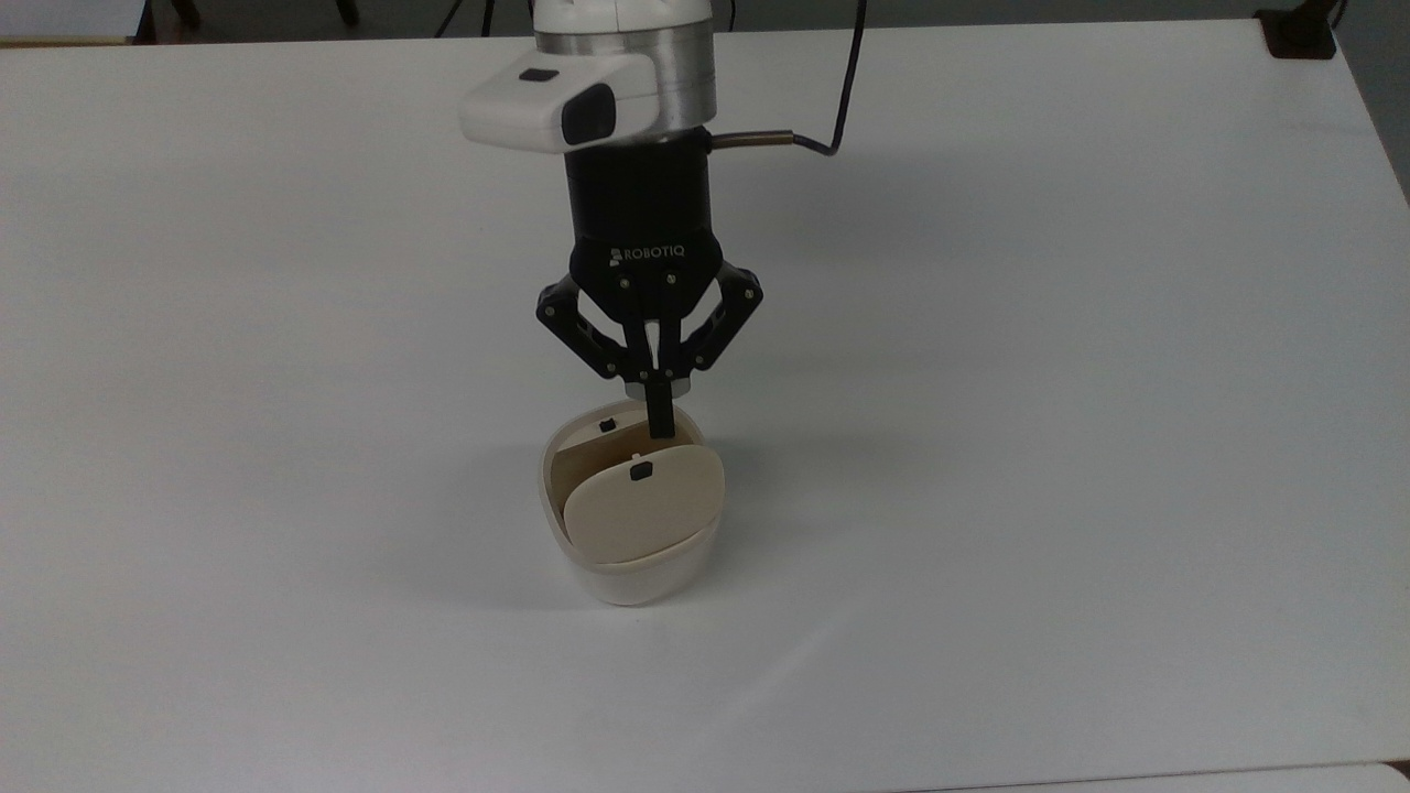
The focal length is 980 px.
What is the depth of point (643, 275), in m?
0.533
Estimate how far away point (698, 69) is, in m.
0.471
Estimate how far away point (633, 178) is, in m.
0.483
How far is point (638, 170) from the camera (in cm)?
48.1
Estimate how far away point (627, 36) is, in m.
0.447
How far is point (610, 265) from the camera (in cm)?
52.9
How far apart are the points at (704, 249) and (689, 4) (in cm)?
12.6
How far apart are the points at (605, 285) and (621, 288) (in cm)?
1.2
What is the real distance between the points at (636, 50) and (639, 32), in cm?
0.8
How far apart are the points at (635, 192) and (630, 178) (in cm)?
0.7
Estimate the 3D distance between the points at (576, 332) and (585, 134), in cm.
13.2
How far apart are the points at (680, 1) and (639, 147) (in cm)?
8.8
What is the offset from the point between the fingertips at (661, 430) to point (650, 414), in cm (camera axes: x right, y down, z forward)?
-0.6, -1.0, -1.7
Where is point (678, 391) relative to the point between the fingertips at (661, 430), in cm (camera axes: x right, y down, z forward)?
1.0, -2.3, -1.8
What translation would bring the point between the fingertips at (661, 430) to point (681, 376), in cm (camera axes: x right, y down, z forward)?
1.3, -3.2, -2.9
